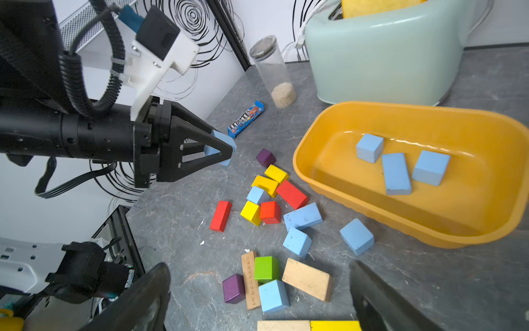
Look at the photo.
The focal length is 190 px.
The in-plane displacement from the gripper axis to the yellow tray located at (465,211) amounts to 0.253 m right and 0.062 m down.
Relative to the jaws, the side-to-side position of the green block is 0.011 m right.
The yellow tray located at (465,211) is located 0.286 m from the end effector's fingertips.
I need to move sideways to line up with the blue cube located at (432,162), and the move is 0.230 m right.
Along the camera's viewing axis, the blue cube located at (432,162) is 0.246 m out.
